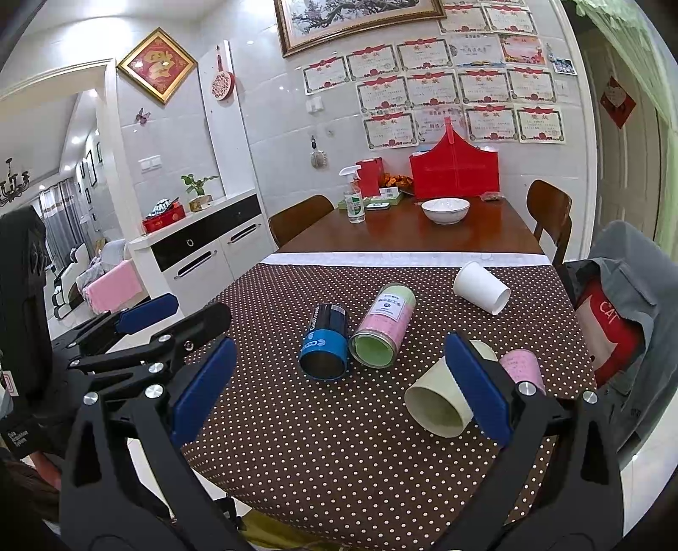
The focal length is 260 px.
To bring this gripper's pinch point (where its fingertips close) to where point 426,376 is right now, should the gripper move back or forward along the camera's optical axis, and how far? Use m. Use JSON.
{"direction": "forward", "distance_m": 0.111}

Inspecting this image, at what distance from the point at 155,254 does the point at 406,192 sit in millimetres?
1300

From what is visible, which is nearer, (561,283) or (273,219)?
(561,283)

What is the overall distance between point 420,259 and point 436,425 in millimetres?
430

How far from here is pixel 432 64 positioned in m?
0.98

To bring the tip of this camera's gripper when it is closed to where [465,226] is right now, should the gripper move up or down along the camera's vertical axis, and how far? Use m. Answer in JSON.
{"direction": "up", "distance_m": 0.144}

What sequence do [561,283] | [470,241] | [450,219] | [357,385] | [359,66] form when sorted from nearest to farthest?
[357,385] < [561,283] < [470,241] < [450,219] < [359,66]

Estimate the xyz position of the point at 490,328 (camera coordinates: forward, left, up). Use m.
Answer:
(0.357, -0.239, -0.107)

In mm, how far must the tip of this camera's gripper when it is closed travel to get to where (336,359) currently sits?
236

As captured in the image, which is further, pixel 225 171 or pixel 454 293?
pixel 225 171

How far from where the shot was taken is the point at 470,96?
99.1 centimetres

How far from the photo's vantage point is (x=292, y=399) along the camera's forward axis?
1.072 feet

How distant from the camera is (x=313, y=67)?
47.50 inches

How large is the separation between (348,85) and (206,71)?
1179mm

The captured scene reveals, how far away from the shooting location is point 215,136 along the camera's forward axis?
164.8 cm

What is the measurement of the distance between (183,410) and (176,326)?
0.208ft

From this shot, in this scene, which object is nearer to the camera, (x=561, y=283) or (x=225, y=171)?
(x=561, y=283)

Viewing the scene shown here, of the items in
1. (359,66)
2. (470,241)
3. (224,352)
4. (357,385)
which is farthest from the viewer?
(359,66)

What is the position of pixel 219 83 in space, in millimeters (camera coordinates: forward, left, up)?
(1375, 852, 1246)

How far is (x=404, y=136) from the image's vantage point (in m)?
1.23

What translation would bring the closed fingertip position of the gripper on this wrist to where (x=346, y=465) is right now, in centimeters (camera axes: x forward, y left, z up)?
(9.4, -0.5, -18.8)

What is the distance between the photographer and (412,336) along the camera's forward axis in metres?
0.40

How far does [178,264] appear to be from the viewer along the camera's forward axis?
46.95 inches

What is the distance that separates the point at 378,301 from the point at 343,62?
1.38 meters

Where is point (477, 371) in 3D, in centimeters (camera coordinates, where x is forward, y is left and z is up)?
(8.0, -5.0, -4.0)

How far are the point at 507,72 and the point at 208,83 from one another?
1967 millimetres

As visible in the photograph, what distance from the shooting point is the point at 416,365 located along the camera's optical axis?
13.33 inches
